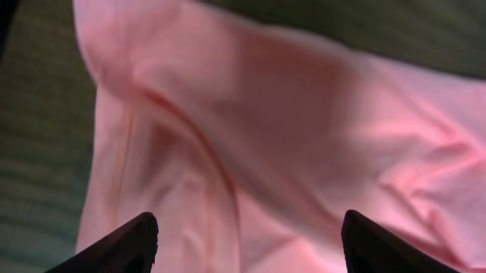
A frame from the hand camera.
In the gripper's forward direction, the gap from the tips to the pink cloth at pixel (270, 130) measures 2.4 inches.
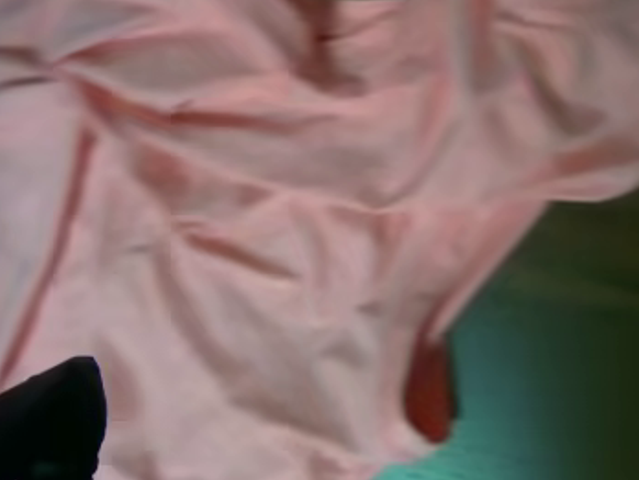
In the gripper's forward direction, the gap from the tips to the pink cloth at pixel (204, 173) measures 10.3 inches.
